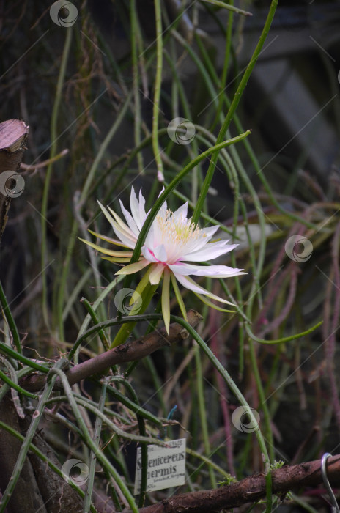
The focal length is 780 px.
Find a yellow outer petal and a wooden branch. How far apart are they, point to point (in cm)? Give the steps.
Yellow outer petal: at (107, 251), depth ≈ 70.9 cm
Wooden branch: at (118, 355), depth ≈ 71.3 cm
Gap in the image plane ≈ 9.6 cm
Depth gap = 71.3 - 70.9 = 0.4 cm
Straight-line distance = √(gap in the image plane² + depth gap²) = √(9.6² + 0.4²) = 9.6 cm
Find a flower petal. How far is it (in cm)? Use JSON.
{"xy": [205, 270], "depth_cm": 68.3}
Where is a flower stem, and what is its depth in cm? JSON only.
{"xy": [131, 325], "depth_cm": 74.2}
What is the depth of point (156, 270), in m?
0.696
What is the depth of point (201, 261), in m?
0.716
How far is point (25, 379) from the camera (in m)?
0.764
